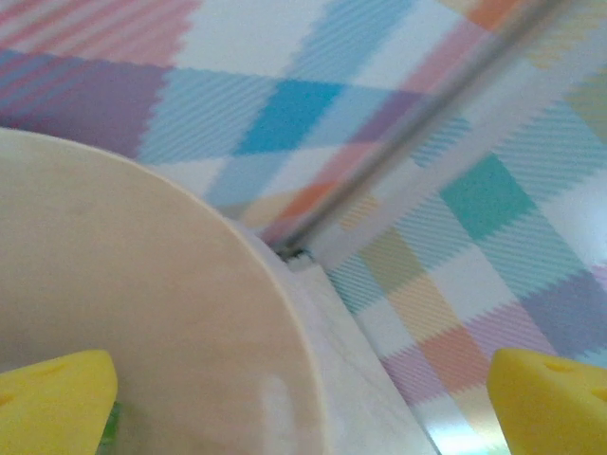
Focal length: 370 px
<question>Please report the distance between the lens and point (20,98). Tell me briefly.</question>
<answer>Depth: 171 mm.</answer>
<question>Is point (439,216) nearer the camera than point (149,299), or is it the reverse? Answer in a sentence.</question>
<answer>It looks like point (149,299) is nearer.</answer>
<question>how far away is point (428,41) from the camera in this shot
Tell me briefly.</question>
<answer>Maybe 337 mm.</answer>
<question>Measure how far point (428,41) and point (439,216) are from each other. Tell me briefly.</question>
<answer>approx 255 mm</answer>
